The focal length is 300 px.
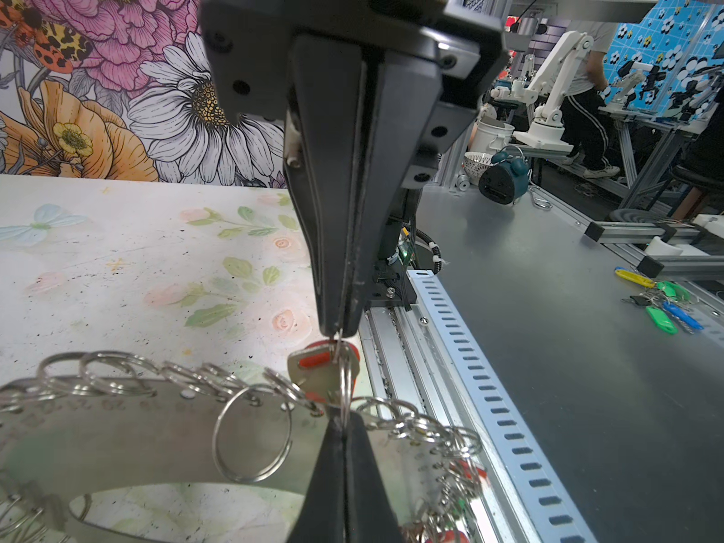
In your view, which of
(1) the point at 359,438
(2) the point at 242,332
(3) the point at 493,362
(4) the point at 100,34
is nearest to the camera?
(1) the point at 359,438

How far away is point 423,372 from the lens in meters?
0.313

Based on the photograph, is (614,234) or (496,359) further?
(614,234)

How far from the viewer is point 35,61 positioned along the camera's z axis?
1.573 ft

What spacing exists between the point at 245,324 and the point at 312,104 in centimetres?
27.8

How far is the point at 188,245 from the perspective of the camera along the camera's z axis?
1.352 feet

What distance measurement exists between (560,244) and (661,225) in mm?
261

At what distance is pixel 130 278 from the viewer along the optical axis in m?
0.345

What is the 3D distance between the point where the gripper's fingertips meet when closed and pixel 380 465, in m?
0.022

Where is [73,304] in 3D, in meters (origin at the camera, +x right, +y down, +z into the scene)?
(-0.302, 0.032, 0.304)

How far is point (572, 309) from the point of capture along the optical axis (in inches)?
16.83

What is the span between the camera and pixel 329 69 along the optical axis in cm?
8.2

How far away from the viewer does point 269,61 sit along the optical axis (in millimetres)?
94

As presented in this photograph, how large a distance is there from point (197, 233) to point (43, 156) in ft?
1.412

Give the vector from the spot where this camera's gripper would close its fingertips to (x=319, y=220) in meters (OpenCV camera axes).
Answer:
(-0.007, -0.062, -0.004)

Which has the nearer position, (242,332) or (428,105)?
(428,105)

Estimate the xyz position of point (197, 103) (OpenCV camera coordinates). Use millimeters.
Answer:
(-316, -303, 562)

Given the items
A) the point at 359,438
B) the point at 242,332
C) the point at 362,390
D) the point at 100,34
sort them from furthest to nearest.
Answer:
the point at 100,34 → the point at 242,332 → the point at 362,390 → the point at 359,438

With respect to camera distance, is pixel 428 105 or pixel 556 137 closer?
pixel 428 105

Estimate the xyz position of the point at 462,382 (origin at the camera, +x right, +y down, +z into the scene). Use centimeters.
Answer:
(9.8, 10.1, 30.8)

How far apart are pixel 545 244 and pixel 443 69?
1.815 ft

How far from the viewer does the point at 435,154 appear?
0.467 feet

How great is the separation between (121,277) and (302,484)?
1.189 feet

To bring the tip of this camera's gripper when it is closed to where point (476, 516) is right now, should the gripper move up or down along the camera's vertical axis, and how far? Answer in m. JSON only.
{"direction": "down", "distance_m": 0.112}

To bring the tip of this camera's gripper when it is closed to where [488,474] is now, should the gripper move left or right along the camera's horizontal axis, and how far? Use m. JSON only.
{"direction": "right", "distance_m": 0.103}

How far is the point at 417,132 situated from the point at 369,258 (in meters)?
0.038

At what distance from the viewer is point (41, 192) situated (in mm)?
463
